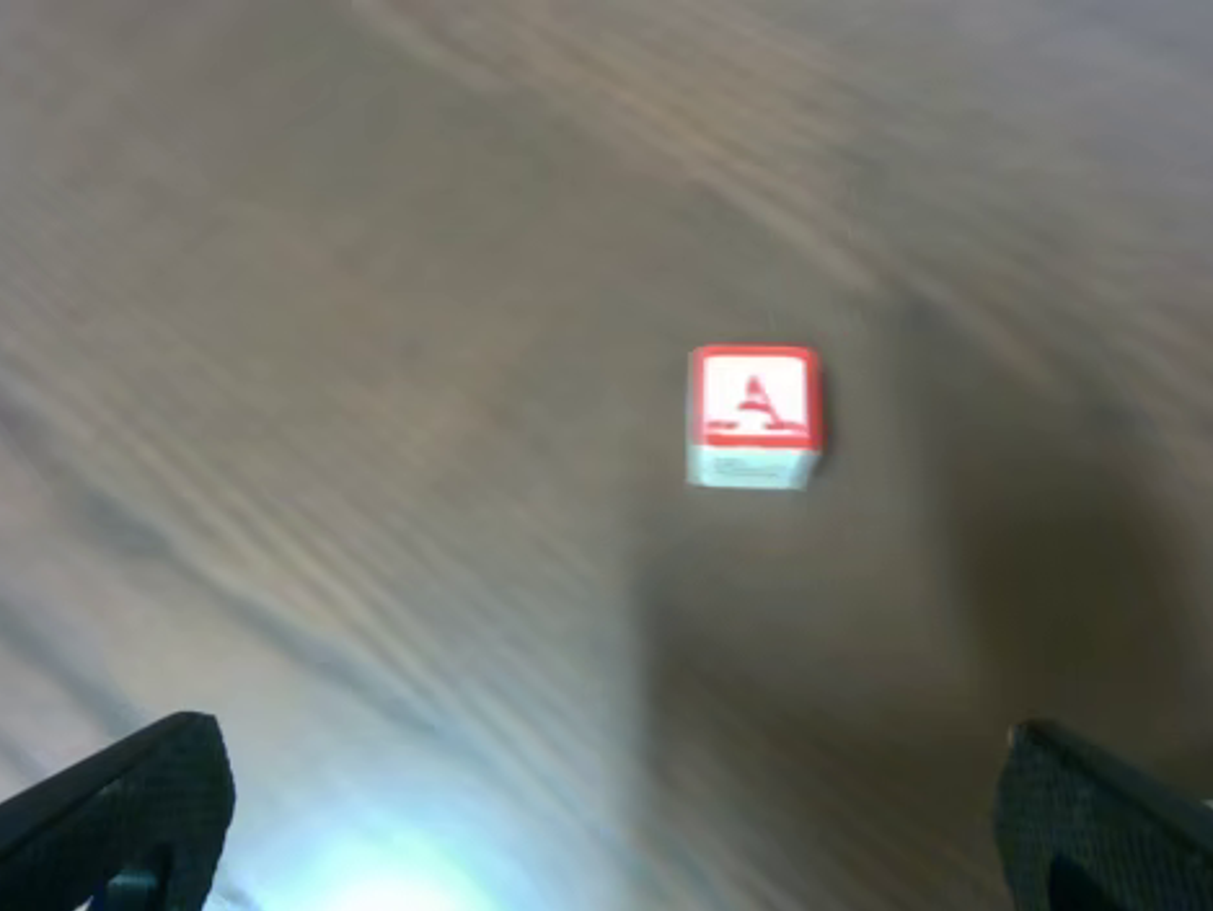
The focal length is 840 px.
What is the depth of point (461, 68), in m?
0.31
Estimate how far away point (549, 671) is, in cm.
23.1
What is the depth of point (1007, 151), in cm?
28.5
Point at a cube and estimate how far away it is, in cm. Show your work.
Location: (759, 405)
Edges: (756, 345), (756, 487)
Apparent span = 487 - 345 = 142 px
Actual span: about 4.0 cm
Distance from the camera = focal length * actual span / apparent span = 840 * 4.0 / 142 = 23.7 cm
